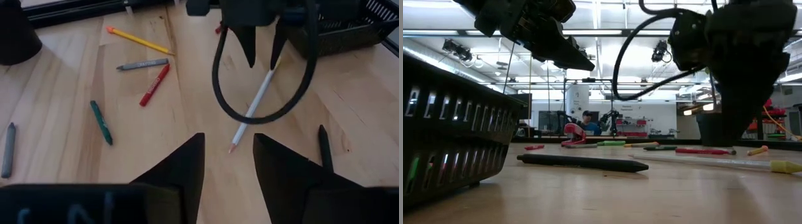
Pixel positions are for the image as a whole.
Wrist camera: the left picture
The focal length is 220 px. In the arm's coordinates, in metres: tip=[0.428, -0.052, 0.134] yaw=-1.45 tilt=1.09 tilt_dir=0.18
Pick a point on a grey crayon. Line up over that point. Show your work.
Grey crayon: pixel (142, 63)
Spot straight below the gripper: (240, 220)
Offset right in the image ≈ -0.144 m
Offset up in the image ≈ 0.238 m
Image right, in the arm's axes = (cos(yaw), sin(yaw)) = (cos(-1.45), sin(-1.45)) = (0.121, -0.993)
Image up, in the arm's axes = (-sin(yaw), cos(yaw)) = (0.993, 0.121)
Move = offset right × image right + offset up × image up = -0.144 × (0.121, -0.993) + 0.238 × (0.993, 0.121) = (0.219, 0.172) m
Target = tip + move = (0.428, -0.052) + (0.219, 0.172) = (0.647, 0.120) m
Length of the move = √(0.219² + 0.172²) = 0.278 m
Lined up before moving (within 0.02 m)? 0.278 ≥ 0.02, so no
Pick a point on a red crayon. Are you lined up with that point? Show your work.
Red crayon: pixel (154, 85)
Spot straight below the gripper: (240, 220)
Offset right in the image ≈ -0.115 m
Offset up in the image ≈ 0.183 m
Image right, in the arm's axes = (cos(yaw), sin(yaw)) = (cos(-1.45), sin(-1.45)) = (0.121, -0.993)
Image up, in the arm's axes = (-sin(yaw), cos(yaw)) = (0.993, 0.121)
Move = offset right × image right + offset up × image up = -0.115 × (0.121, -0.993) + 0.183 × (0.993, 0.121) = (0.168, 0.136) m
Target = tip + move = (0.428, -0.052) + (0.168, 0.136) = (0.596, 0.084) m
Length of the move = √(0.168² + 0.136²) = 0.216 m
Lined up (within 0.02 m)? 0.216 ≥ 0.02, so no
